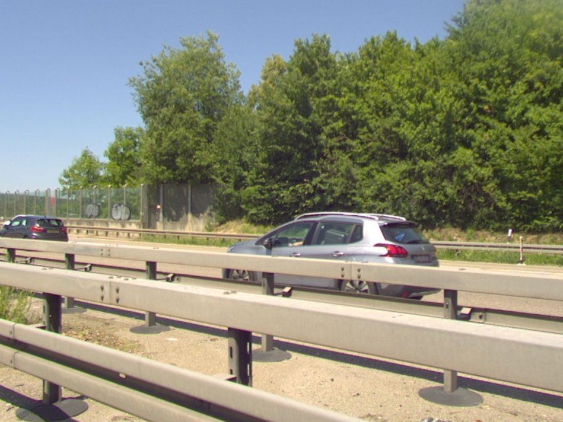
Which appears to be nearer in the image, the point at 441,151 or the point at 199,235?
the point at 441,151

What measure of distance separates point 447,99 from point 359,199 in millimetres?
7022

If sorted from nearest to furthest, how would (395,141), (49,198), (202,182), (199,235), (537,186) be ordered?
(537,186)
(395,141)
(199,235)
(202,182)
(49,198)

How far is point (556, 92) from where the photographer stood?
28.6 meters

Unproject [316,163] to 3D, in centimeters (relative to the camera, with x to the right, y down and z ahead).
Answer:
(197, -265, 3363)

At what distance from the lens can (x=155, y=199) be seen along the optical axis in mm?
41423

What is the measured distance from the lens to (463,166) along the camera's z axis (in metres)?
28.1

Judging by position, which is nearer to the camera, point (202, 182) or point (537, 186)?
point (537, 186)

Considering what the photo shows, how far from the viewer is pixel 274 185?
3539 centimetres

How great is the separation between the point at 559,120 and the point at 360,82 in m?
12.0

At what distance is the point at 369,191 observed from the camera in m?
31.5

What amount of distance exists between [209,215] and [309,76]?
39.3 feet

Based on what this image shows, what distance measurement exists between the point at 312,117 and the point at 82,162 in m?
27.7

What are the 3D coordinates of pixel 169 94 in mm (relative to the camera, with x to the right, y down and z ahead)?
(-7965, -8061, 41692)

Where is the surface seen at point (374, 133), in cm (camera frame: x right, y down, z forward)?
(519, -426, 3312)

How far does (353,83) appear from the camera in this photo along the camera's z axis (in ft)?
113

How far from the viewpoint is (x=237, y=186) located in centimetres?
3925

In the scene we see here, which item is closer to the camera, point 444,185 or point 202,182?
point 444,185

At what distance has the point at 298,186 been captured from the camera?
3400cm

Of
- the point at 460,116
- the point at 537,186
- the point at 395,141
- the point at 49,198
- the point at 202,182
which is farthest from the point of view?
the point at 49,198

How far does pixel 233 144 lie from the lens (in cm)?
3945

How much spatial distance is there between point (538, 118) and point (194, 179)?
74.6ft

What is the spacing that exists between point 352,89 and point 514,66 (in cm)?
882
